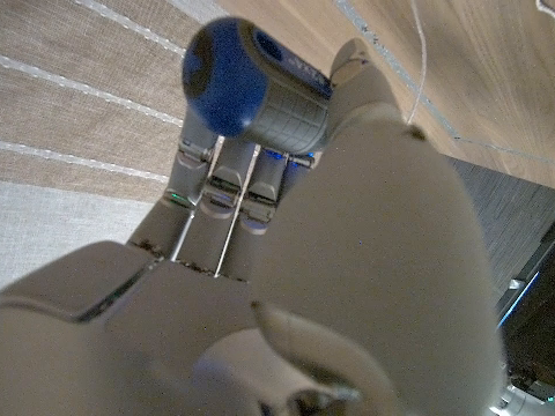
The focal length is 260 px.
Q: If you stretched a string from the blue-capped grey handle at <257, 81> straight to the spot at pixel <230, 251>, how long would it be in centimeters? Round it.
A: 6 cm.
